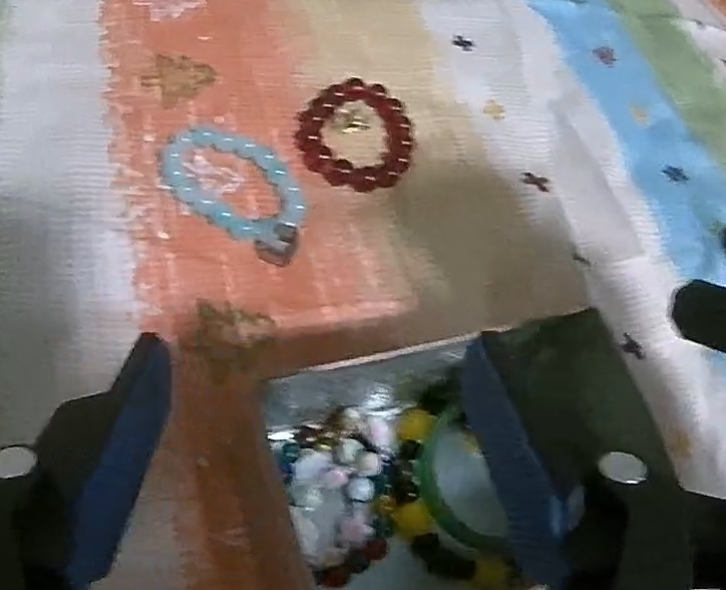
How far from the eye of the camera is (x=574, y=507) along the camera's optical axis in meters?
0.07

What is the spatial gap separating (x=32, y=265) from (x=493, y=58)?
1.035 ft

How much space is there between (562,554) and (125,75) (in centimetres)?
31.1

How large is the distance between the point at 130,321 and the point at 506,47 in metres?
0.31

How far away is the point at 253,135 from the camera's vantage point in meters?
0.30

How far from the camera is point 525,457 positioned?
0.278ft

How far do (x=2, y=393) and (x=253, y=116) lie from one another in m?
0.19

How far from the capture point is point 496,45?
39.9 cm

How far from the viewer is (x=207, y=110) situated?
0.30 meters

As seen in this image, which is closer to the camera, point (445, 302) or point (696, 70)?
point (445, 302)

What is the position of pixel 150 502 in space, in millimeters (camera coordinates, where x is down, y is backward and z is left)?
(81, -215, 78)

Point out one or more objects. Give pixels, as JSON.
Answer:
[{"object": "red bead bracelet", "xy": [356, 136]}, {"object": "green bangle", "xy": [450, 480]}, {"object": "light blue bead bracelet", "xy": [229, 190]}]

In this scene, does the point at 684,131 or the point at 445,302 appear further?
the point at 684,131

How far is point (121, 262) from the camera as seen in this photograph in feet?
0.83

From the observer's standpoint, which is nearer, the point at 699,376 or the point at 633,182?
the point at 699,376

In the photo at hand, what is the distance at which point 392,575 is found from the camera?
227 mm

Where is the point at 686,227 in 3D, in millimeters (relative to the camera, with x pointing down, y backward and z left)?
(-37, -368, -215)

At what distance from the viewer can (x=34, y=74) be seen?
280mm
